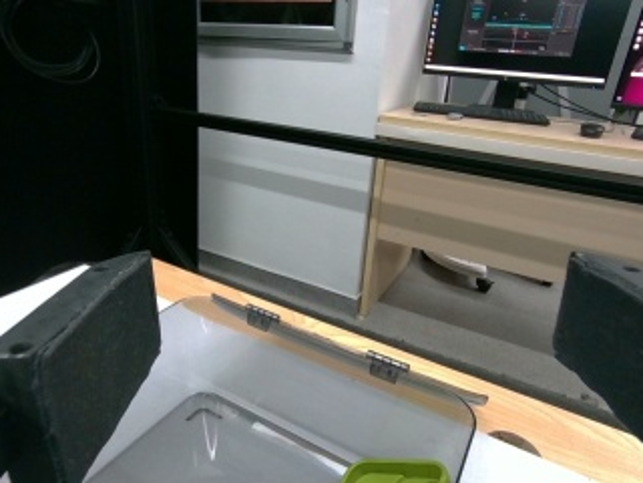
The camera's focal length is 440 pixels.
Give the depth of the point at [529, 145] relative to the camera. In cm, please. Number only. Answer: 115.1
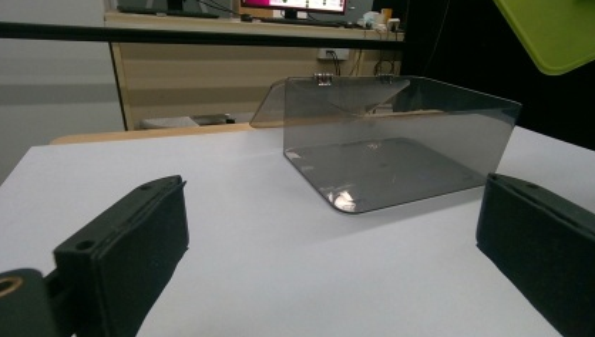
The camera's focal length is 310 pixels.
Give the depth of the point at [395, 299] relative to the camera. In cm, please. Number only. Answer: 20.9
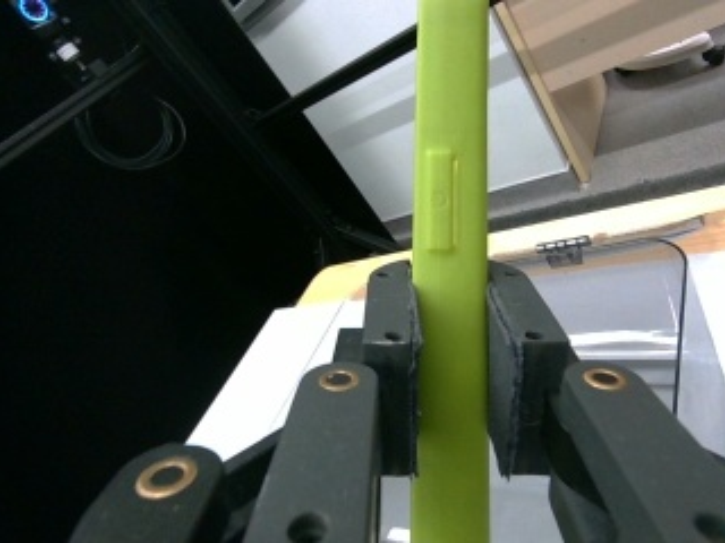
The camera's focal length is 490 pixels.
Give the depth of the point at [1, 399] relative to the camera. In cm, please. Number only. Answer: 114.6
